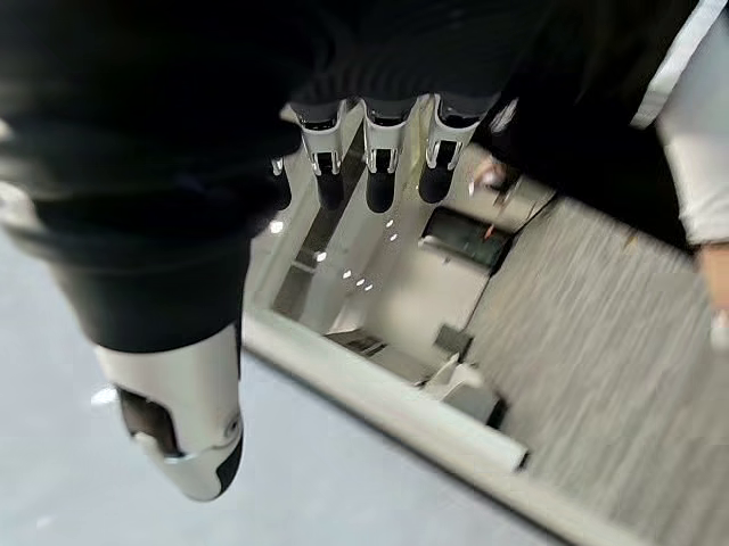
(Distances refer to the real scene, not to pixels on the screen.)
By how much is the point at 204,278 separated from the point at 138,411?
0.101 ft

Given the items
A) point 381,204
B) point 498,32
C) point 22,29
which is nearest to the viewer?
point 22,29

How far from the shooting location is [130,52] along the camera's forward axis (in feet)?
0.130

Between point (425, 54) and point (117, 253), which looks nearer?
point (117, 253)

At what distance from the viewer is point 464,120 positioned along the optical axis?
12.7 centimetres

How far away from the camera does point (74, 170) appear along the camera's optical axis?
4.3 cm

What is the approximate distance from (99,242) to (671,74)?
283 millimetres

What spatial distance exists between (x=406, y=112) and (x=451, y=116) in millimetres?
24

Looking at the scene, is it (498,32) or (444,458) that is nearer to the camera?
(498,32)

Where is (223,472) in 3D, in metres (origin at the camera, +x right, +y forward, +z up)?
(-0.027, 0.080, -0.041)

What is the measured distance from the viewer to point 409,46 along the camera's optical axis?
0.067 m

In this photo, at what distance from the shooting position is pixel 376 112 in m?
0.137

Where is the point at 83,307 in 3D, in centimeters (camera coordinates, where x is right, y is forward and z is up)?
(-3.9, 5.4, -0.3)

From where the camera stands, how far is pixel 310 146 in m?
0.151

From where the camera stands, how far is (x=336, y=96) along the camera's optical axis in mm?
77

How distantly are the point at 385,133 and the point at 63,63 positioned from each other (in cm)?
13.7

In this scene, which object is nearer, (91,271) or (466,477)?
(91,271)

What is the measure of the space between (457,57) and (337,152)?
9.8 centimetres

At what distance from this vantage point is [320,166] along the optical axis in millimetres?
171

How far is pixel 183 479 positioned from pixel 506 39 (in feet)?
0.351

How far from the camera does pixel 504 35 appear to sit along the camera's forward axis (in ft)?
0.216

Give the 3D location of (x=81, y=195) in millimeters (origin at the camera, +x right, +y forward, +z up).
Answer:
(-33, 45, 12)

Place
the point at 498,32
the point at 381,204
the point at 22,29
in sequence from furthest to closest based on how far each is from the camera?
the point at 381,204 > the point at 498,32 > the point at 22,29
